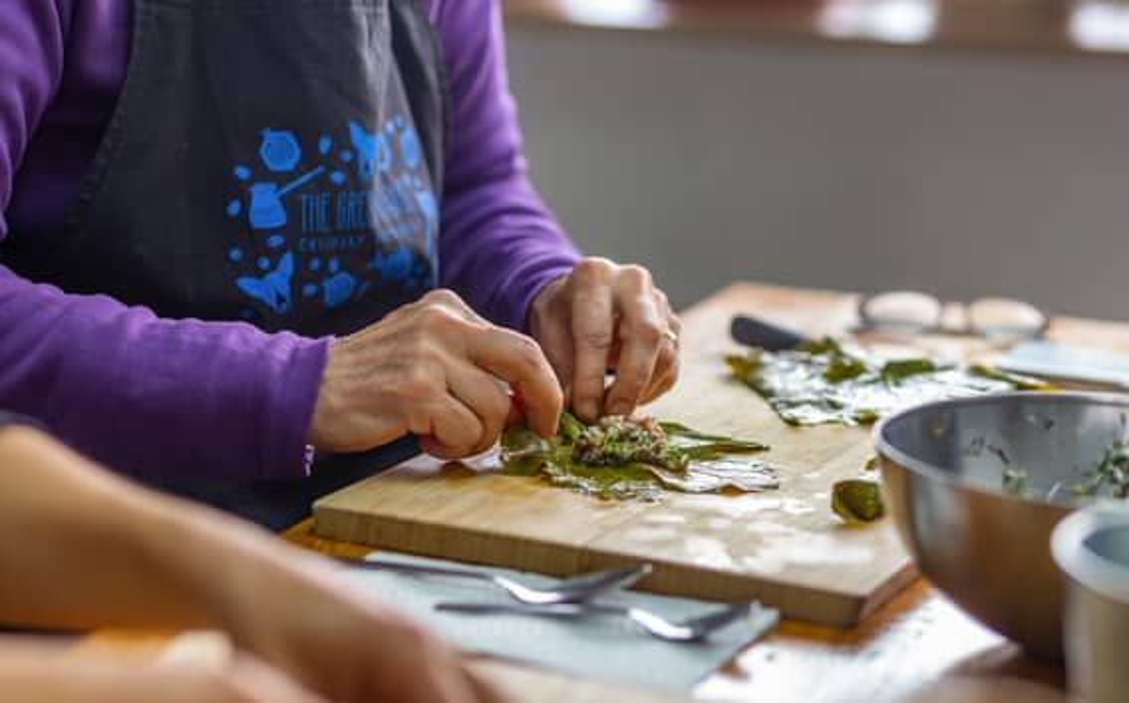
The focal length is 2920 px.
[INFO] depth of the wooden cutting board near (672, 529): 189 centimetres
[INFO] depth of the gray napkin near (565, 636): 173 centimetres
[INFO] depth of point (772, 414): 221 centimetres
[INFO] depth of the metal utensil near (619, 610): 176 centimetres
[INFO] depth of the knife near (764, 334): 246 centimetres
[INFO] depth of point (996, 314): 261 centimetres
